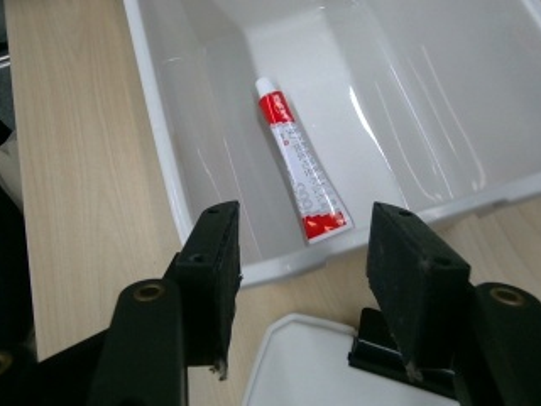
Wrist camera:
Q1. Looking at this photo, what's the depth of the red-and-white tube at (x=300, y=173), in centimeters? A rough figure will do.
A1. 27cm from the camera.

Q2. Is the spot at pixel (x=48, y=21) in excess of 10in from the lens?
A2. Yep.

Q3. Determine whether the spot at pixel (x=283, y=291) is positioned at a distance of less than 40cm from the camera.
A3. Yep.

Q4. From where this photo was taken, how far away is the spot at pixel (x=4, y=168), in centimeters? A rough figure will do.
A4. Depth: 42cm.

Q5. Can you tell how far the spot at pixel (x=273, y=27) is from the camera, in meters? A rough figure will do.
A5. Looks like 0.32m.

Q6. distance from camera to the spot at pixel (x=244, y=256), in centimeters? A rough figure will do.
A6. Roughly 27cm from the viewpoint.

